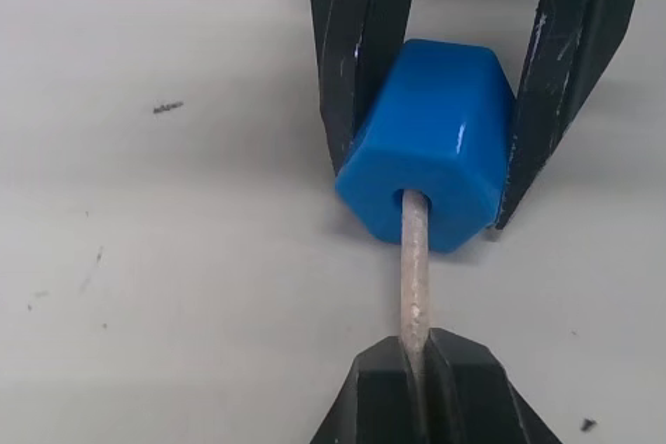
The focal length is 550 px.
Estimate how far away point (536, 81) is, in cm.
9.7
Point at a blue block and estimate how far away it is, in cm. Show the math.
Position in the image: (432, 136)
Endpoints: (360, 130), (506, 158)
Size in the image = √((506 - 360)² + (158 - 130)²) = 149 px
Physical size ≈ 2.8 cm
Distance from the camera = focal length · physical size / size in the image = 550 · 2.8 / 149 = 10.3 cm
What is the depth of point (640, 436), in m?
0.093
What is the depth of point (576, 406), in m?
0.095
